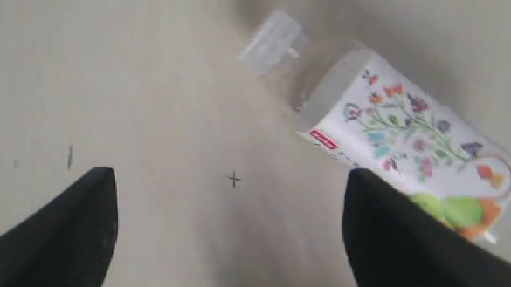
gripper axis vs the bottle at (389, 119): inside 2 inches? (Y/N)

N.

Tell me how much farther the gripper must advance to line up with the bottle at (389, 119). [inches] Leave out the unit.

4.2

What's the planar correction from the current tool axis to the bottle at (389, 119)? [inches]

right: 3.3; down: 1.1

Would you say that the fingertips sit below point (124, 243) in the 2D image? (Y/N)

N.

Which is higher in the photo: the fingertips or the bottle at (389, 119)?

The bottle at (389, 119).

